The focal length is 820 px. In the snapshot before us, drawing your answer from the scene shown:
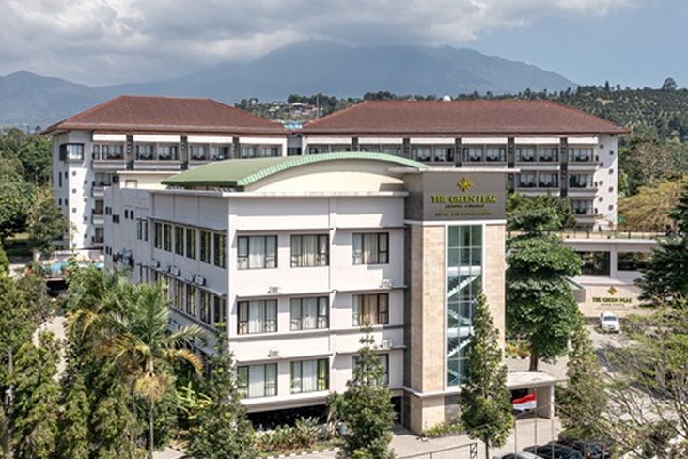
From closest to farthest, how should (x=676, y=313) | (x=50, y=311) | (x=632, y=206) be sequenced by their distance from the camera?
(x=676, y=313) → (x=50, y=311) → (x=632, y=206)

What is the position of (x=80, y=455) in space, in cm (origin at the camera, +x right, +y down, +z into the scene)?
(-601, 516, 1925)

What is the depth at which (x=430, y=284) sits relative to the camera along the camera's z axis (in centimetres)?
3155

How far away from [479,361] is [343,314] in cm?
762

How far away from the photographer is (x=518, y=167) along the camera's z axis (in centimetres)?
7359

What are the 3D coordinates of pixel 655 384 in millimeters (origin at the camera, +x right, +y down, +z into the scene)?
(8519, 4223, 22395)

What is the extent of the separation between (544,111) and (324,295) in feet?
163

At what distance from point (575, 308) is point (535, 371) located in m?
3.49

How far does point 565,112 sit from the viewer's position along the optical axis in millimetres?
75374

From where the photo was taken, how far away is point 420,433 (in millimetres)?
31612

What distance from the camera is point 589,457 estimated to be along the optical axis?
29.3 m

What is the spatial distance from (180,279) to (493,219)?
528 inches

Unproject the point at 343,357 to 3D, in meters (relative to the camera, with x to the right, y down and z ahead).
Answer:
(0.00, 4.95, 32.09)

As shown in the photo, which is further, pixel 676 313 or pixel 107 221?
pixel 107 221

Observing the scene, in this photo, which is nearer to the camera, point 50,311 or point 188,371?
point 188,371

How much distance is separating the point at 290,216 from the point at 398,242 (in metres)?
4.47

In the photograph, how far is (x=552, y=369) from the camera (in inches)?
1647

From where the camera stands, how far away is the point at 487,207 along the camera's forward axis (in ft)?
106

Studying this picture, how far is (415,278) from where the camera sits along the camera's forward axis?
3188 centimetres

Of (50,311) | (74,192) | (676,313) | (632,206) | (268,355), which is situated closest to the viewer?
(676,313)

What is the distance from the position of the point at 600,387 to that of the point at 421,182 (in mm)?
10184

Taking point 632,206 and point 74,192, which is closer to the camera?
point 74,192

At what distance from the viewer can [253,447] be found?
2368 cm
